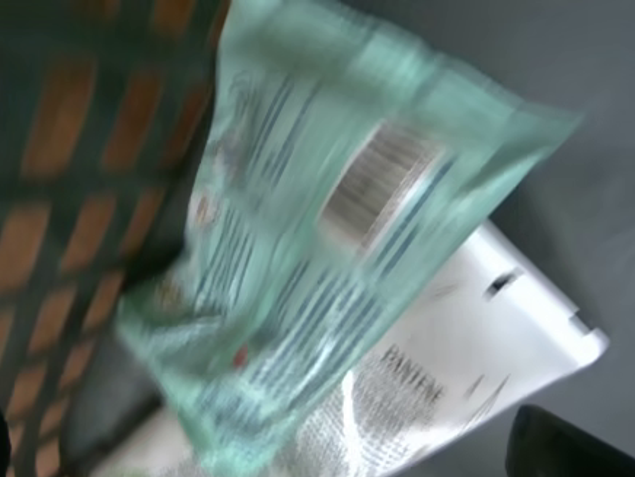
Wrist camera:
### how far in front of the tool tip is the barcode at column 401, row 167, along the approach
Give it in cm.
Around 3.0 cm.

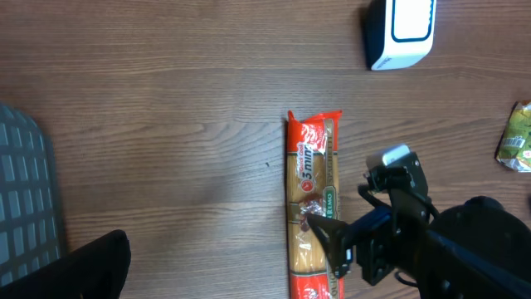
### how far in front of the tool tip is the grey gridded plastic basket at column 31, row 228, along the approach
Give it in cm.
Around 14.7 cm.

